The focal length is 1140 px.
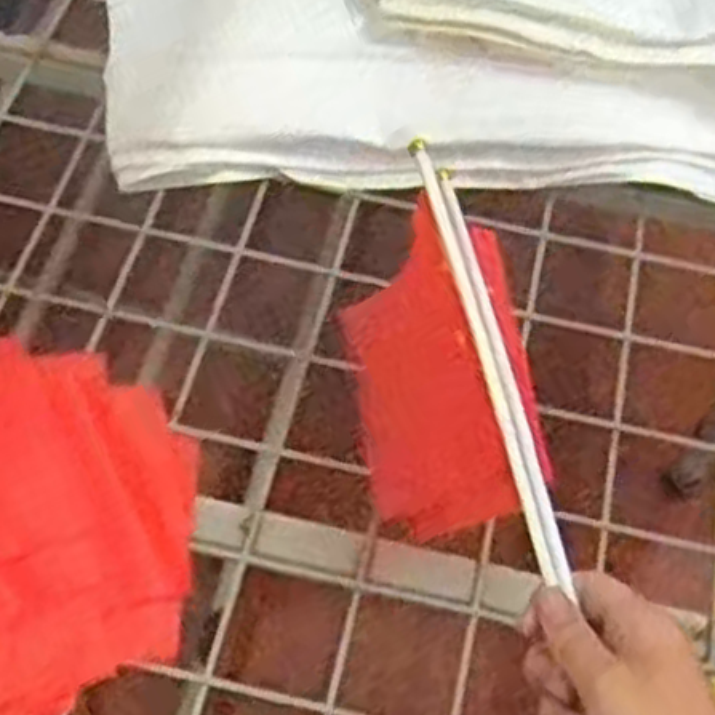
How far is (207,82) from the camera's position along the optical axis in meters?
0.752

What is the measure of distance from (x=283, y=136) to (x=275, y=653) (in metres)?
0.325

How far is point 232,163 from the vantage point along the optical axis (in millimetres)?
750

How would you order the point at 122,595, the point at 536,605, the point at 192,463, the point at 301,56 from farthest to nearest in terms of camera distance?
the point at 301,56, the point at 192,463, the point at 122,595, the point at 536,605

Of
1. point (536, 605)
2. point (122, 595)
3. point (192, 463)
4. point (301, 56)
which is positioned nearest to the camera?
point (536, 605)

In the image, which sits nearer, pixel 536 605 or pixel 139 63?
pixel 536 605

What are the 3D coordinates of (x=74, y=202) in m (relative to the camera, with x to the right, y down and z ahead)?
(-0.186, -0.103, 0.758)

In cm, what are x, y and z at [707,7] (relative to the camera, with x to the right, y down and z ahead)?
(23.1, -23.0, 72.6)

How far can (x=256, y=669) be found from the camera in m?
0.627

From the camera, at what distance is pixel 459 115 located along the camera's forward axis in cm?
75.1

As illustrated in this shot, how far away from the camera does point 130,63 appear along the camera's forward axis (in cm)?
76.6

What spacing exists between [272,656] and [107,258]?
0.279m

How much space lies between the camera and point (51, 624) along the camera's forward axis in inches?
23.80

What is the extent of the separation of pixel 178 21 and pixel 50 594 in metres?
0.382

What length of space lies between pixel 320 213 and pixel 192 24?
0.155 meters

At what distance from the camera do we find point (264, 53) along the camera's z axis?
0.751 meters

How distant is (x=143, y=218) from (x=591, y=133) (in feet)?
0.994

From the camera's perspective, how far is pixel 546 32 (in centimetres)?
72.7

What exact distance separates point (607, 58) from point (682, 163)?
0.088m

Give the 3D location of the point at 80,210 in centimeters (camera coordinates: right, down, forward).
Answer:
(-18.2, -9.7, 75.6)

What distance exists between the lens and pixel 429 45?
28.98 inches

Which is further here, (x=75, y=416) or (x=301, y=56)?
(x=301, y=56)

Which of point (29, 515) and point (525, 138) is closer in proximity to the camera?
point (29, 515)
